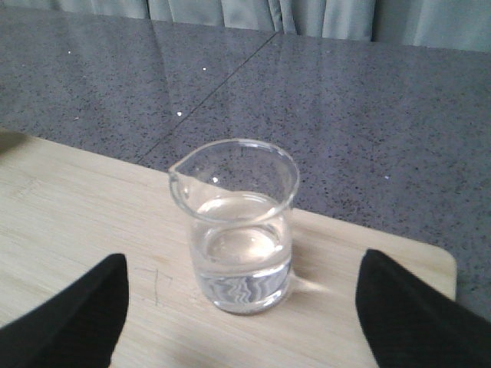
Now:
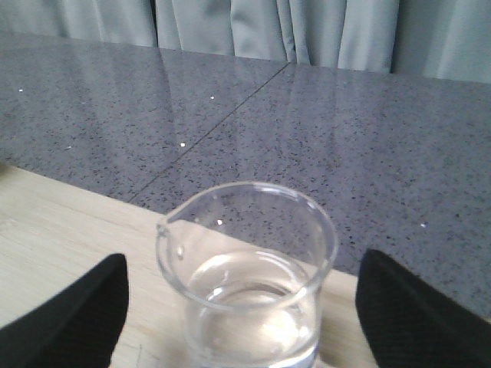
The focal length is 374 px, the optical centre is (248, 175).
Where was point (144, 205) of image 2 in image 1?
[149, 167]
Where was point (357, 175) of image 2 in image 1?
[334, 137]
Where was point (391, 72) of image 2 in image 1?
[372, 40]
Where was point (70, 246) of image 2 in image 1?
[92, 200]
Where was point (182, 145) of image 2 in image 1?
[179, 114]
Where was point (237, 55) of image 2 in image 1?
[227, 26]
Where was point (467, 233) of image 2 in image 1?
[422, 182]
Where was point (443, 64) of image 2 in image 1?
[419, 31]
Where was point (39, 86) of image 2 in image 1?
[40, 60]
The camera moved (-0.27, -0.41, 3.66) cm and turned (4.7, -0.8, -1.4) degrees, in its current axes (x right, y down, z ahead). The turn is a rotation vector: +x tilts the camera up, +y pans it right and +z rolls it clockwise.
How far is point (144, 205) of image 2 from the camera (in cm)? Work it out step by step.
In image 1: (149, 167)
Lens distortion: small
With the camera's turn undone = (149, 167) rotated by (-4.7, 0.8, 1.4) degrees = (154, 195)
Disparity in x = 154 - 144 = 10 px
Pixels from centre = 154 - 248 = -94 px
Depth = (focal length * move right - pixels from centre * move ahead) / disparity = (374 * (-0.27) - (-94) * 3.66) / 10 = (-100.98 - (-344.04)) / 10 = 243.06 / 10 = 24.3 cm
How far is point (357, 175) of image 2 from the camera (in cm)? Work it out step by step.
In image 1: (334, 137)
Lens distortion: small
With the camera's turn undone = (334, 137) rotated by (-4.7, 0.8, 1.4) degrees = (340, 170)
Disparity in x = 340 - 357 = -17 px
Pixels from centre = 340 - 248 = 92 px
Depth = (focal length * move right - pixels from centre * move ahead) / disparity = (374 * (-0.27) - 92 * 3.66) / (-17) = (-100.98 - 336.72) / (-17) = -437.7 / (-17) = 25.7 cm
